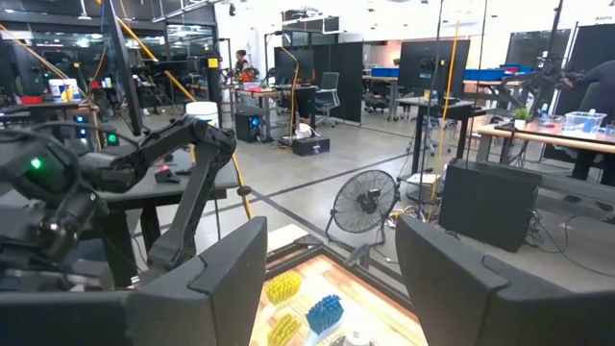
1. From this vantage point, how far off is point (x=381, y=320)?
around 0.643 m
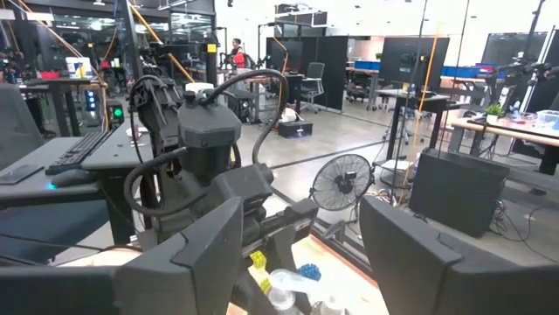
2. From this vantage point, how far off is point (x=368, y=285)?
around 0.654 m
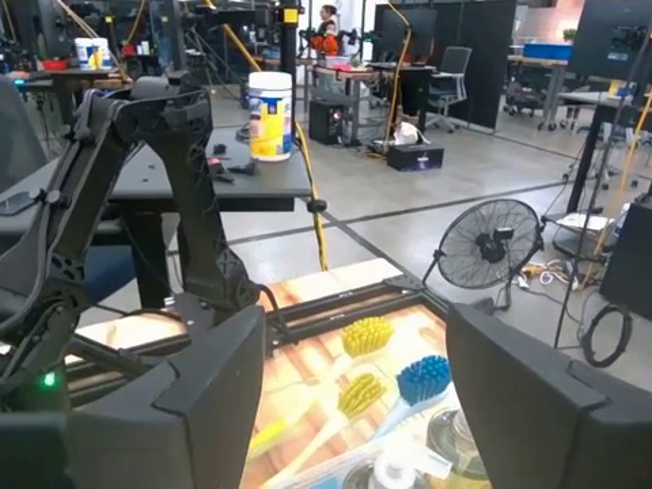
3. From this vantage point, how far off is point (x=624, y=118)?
around 2.426 m
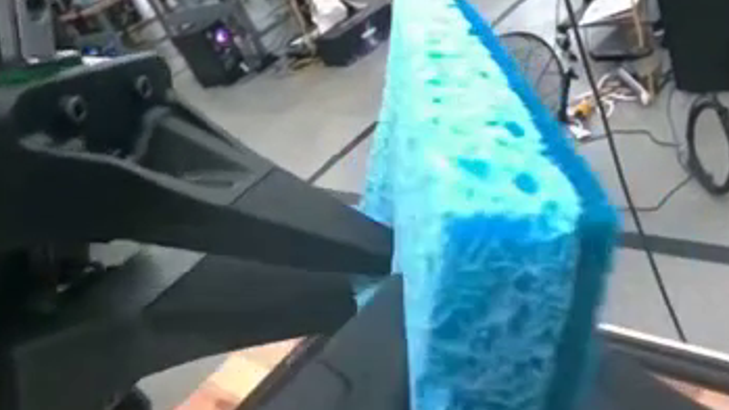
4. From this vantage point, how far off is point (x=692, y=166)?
around 2.115 m
